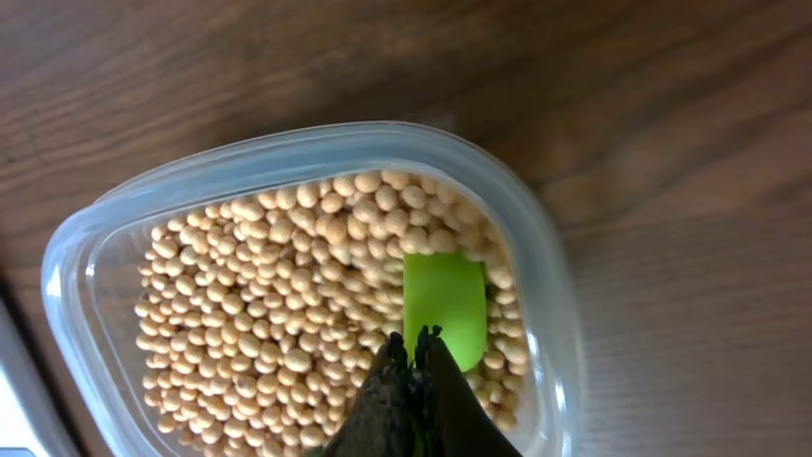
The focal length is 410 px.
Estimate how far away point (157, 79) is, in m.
0.185
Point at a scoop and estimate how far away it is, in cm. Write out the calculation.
Location: (444, 278)
Endpoints: (404, 312), (485, 312)
Span in the image = 485 - 404 = 81 px
Real span ~ 2.2 cm
Depth = focal length * real span / span in the image = 410 * 2.2 / 81 = 11.1 cm
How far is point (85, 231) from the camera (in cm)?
12.3
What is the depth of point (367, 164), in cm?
9.9
